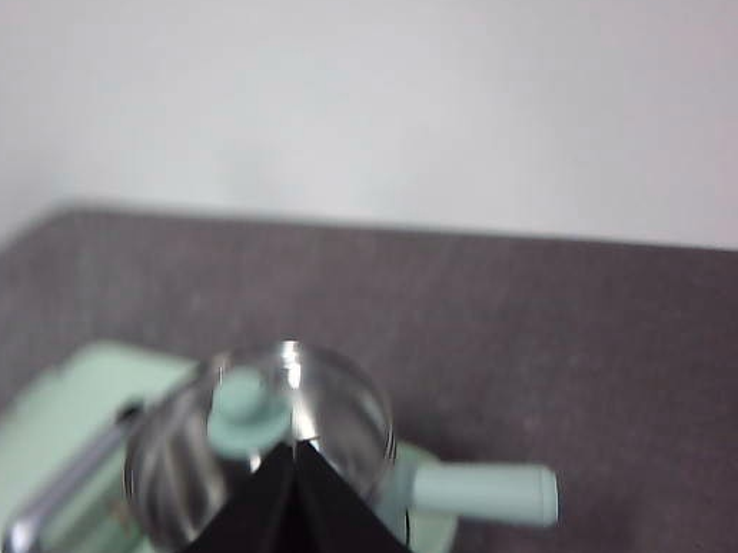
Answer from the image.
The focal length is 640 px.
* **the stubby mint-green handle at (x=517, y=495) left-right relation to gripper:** right
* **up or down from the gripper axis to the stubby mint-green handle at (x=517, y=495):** down
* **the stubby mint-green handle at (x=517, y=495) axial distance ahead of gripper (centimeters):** 17.6
